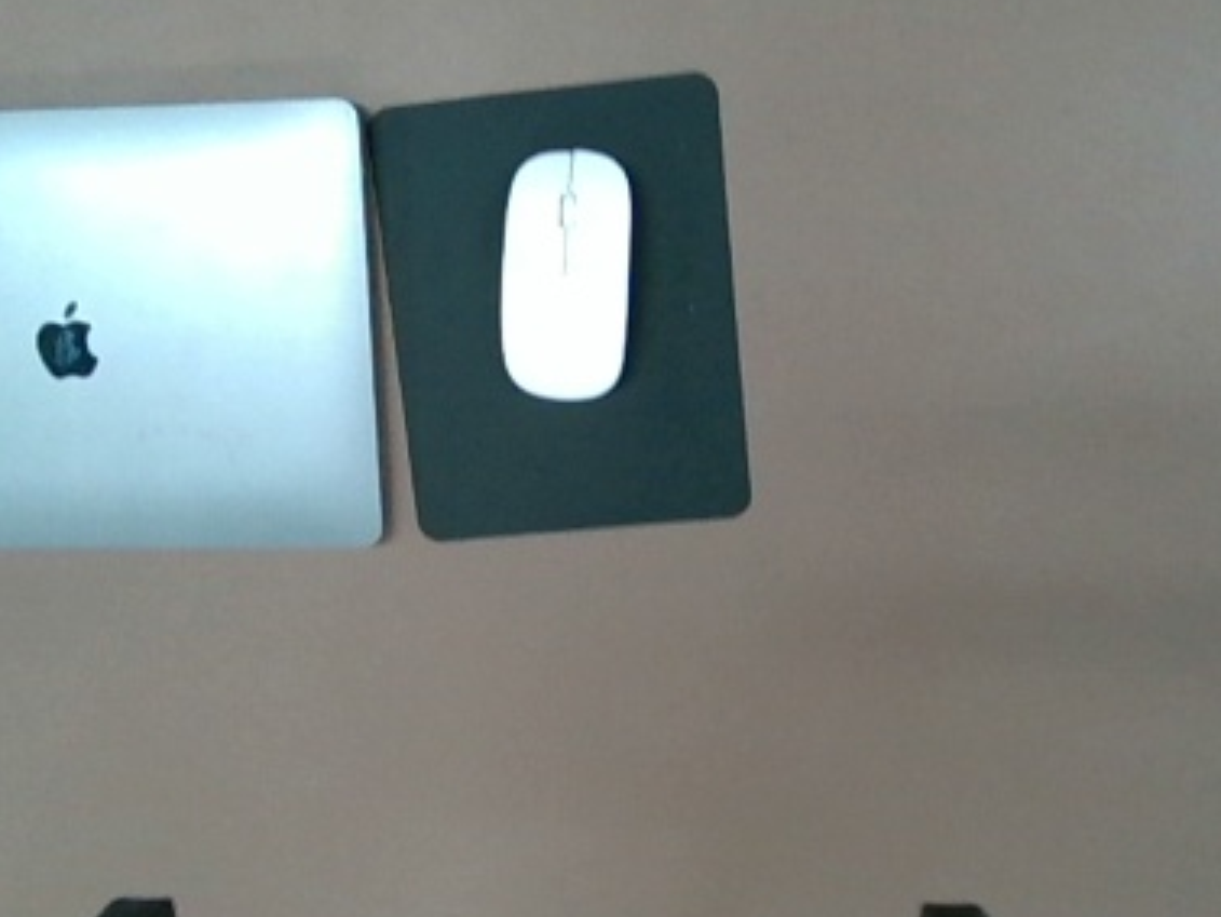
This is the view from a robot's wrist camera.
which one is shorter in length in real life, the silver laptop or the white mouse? white mouse
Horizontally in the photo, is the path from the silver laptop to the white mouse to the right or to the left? right
